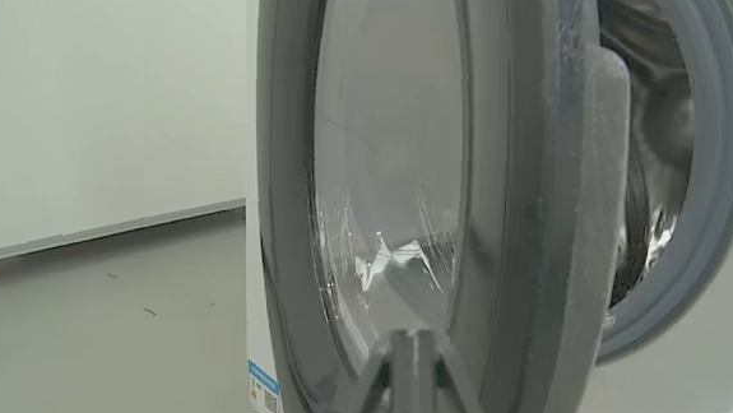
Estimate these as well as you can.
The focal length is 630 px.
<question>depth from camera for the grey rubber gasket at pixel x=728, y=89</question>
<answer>It's 348 mm away.</answer>
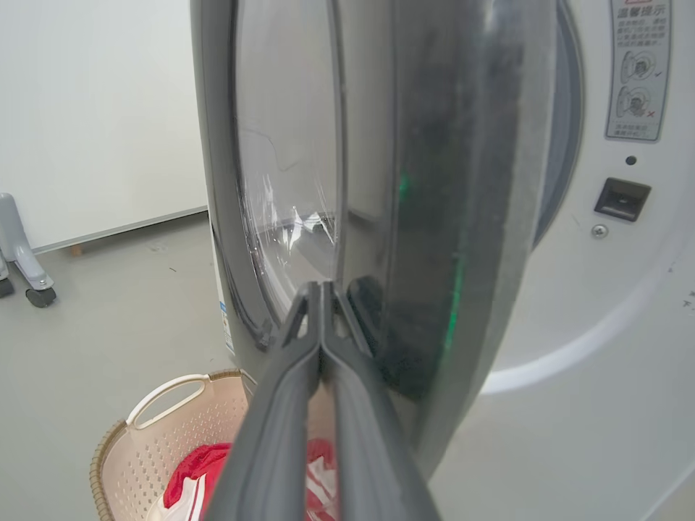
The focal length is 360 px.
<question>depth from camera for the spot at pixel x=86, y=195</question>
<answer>It's 891 mm away.</answer>
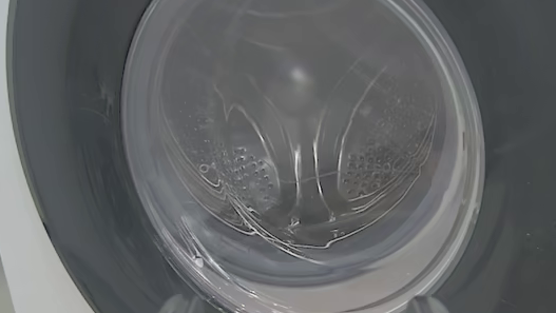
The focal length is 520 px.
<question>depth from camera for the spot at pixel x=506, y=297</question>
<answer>It's 308 mm away.</answer>
